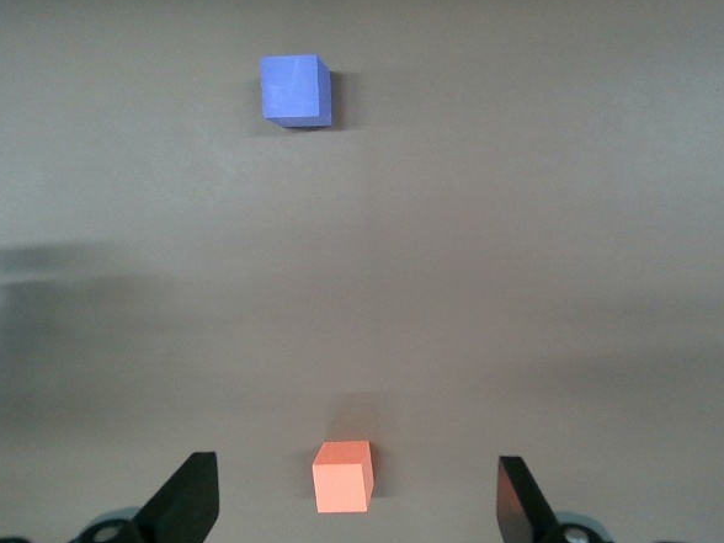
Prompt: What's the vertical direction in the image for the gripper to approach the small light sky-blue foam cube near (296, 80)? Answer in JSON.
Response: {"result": "up"}

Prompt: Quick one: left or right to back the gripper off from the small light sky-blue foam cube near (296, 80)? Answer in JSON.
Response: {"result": "right"}

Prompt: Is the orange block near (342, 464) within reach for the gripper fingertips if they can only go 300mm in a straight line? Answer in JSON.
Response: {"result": false}

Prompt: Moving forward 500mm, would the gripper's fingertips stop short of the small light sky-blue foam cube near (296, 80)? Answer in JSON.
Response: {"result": false}

